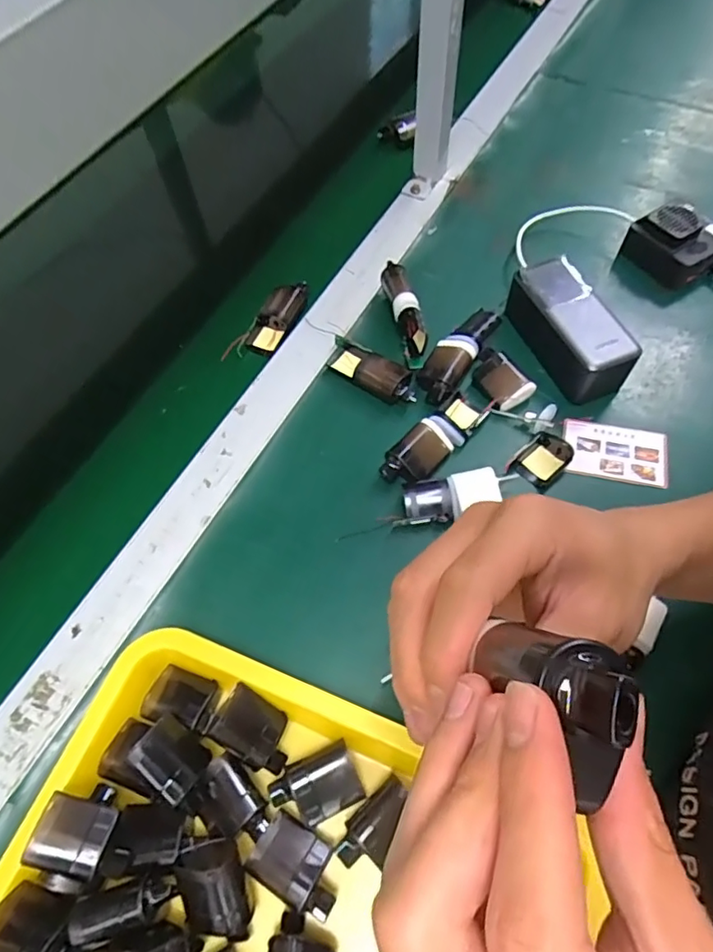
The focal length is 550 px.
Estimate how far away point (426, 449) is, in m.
0.448
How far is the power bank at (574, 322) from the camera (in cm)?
49.2
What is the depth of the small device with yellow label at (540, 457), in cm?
45.3
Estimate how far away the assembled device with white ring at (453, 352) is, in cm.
50.6
